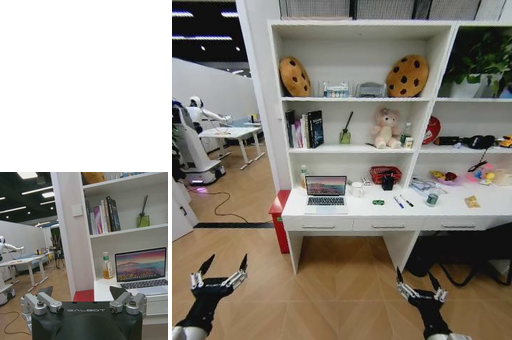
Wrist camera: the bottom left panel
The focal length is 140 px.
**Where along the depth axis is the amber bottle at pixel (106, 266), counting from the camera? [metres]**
About 1.038 metres.

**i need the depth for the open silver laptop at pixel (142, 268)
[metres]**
Depth: 0.882 metres.

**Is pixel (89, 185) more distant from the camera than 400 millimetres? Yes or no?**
Yes

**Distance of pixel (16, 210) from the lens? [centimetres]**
About 586.5 centimetres.

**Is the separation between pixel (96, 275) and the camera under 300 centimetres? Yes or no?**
Yes

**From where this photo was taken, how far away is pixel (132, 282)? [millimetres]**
887 millimetres or so.

